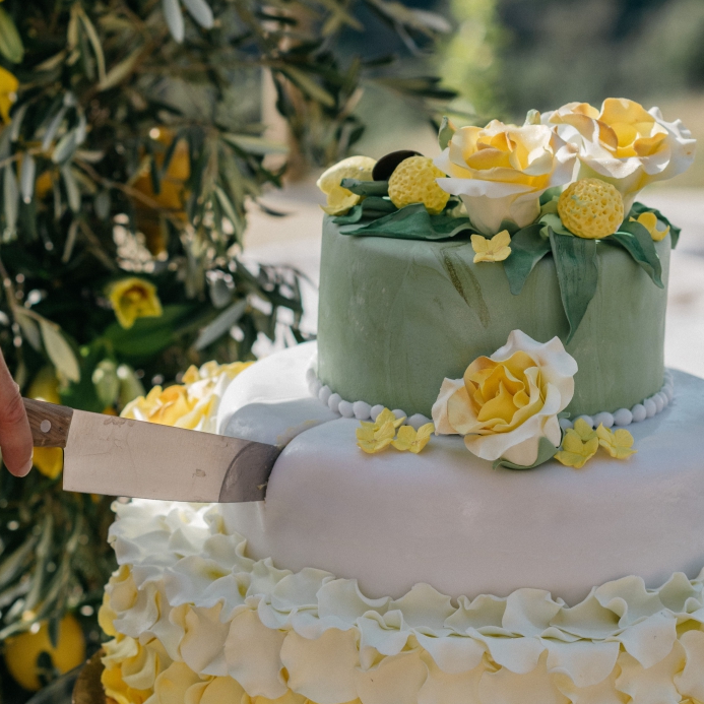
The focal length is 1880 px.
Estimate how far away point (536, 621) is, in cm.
91.6
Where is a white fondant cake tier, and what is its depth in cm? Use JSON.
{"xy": [486, 502], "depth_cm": 92.1}
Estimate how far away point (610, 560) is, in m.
0.929
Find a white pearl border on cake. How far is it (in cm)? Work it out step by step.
Position in the image: (419, 420)
Edge pixels: (310, 394), (664, 408)
Span in the image = sqrt((664 - 310)^2 + (408 - 394)^2) = 354 px
Physical span: about 18.5 cm
Distance from the camera = focal length * physical span / span in the image = 1880 * 18.5 / 354 = 98.2 cm
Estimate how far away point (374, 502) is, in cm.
93.3
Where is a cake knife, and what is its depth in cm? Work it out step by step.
Position in the image: (150, 456)
Edge pixels: (30, 431), (267, 480)
Span in the image = sqrt((267 - 30)^2 + (480 - 431)^2) = 242 px
Physical span: about 12.4 cm
Distance from the camera = focal length * physical span / span in the image = 1880 * 12.4 / 242 = 96.3 cm
